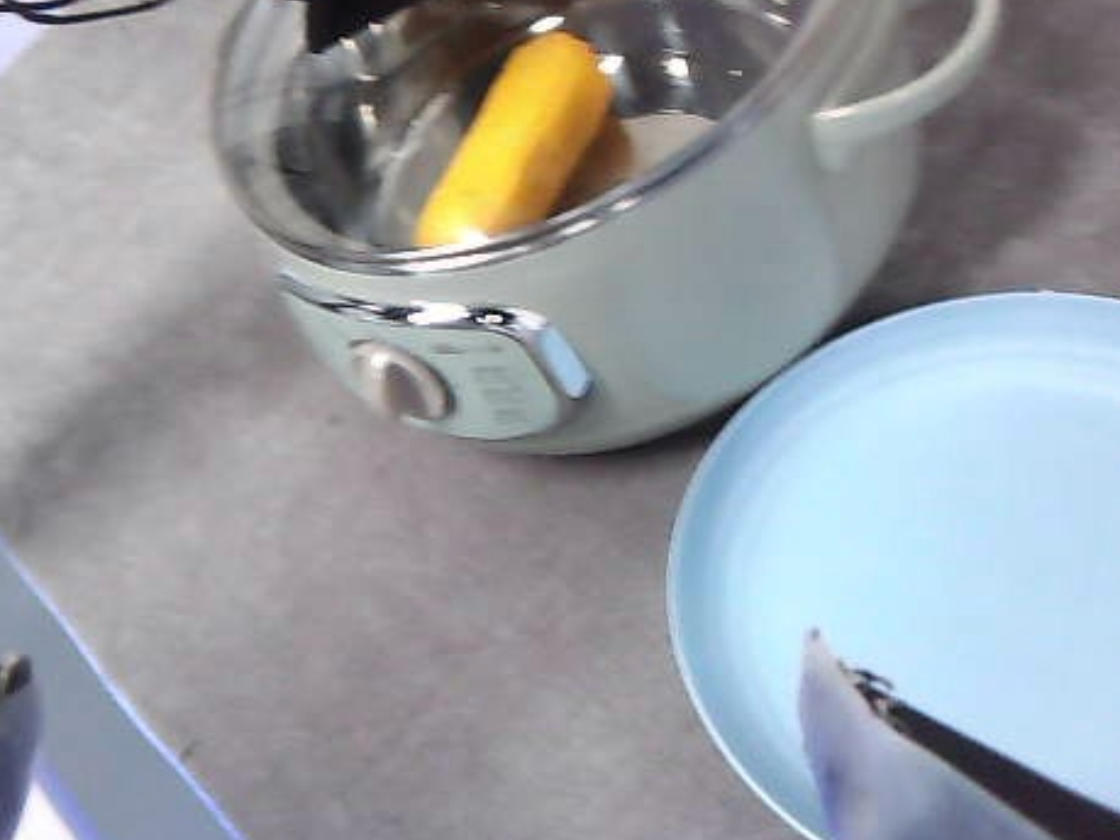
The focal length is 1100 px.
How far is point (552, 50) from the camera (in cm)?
42.4
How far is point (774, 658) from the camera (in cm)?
36.5
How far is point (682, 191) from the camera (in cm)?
31.7
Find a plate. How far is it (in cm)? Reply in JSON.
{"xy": [972, 528], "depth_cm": 35.8}
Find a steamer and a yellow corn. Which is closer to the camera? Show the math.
Steamer: pixel (606, 308), depth ≈ 34.3 cm
Yellow corn: pixel (513, 137), depth ≈ 41.7 cm
Depths: 34.3 < 41.7
Closer: steamer
